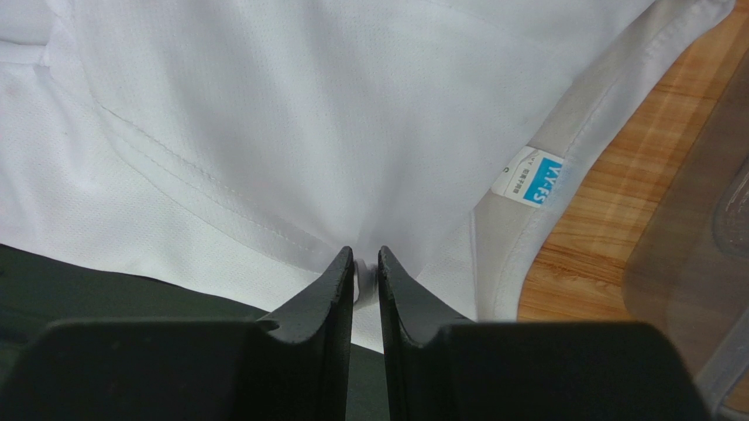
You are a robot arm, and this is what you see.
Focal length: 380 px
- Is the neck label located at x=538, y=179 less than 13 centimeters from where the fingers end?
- yes
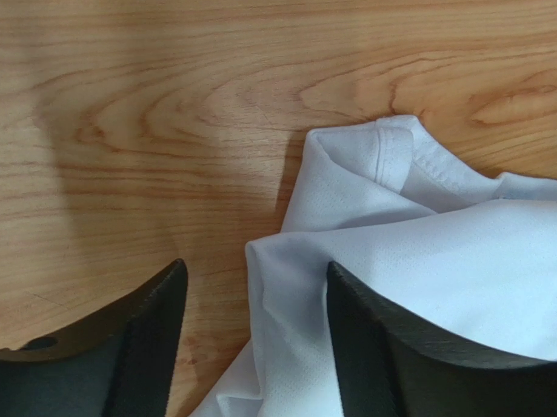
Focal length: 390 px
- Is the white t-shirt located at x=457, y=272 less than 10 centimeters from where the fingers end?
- yes
